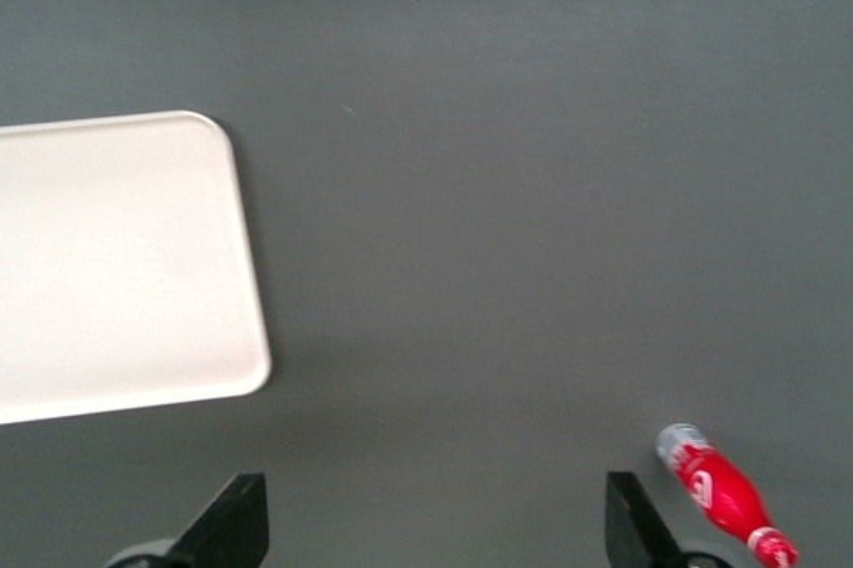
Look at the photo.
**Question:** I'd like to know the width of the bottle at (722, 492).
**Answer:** 5.0 centimetres

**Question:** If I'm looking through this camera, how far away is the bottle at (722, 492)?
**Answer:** 50.5 centimetres

